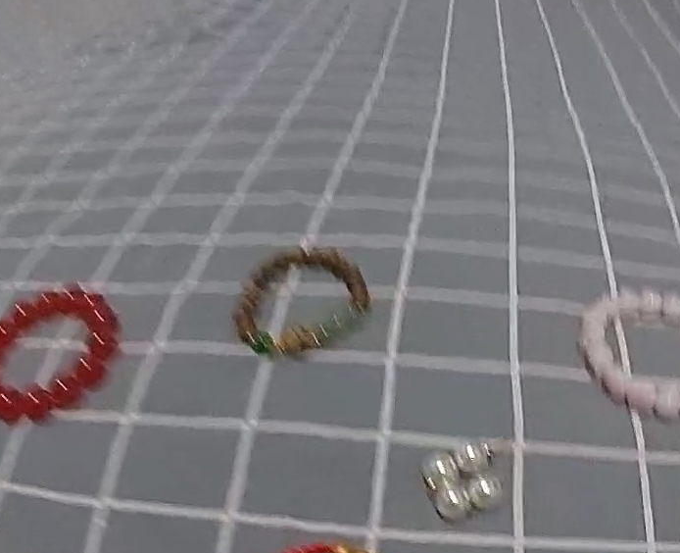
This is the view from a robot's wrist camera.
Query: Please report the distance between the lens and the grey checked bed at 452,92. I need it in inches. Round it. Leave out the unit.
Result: 17
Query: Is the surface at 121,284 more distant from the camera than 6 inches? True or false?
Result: True
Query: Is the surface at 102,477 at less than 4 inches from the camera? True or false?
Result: False
